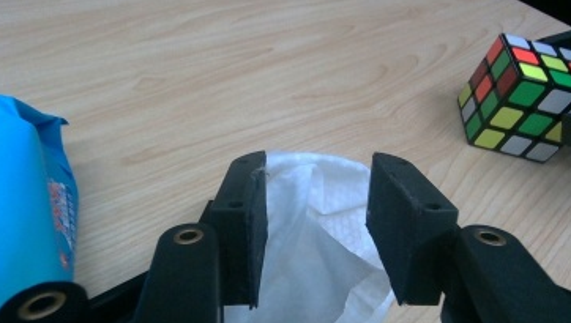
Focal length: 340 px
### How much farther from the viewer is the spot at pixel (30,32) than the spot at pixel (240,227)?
around 16.8cm

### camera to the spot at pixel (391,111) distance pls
around 24.8cm

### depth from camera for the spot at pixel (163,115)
around 20.7cm

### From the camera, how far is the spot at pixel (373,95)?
around 25.7cm

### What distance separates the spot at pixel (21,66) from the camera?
around 21.6cm

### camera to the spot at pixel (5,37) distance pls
around 23.3cm

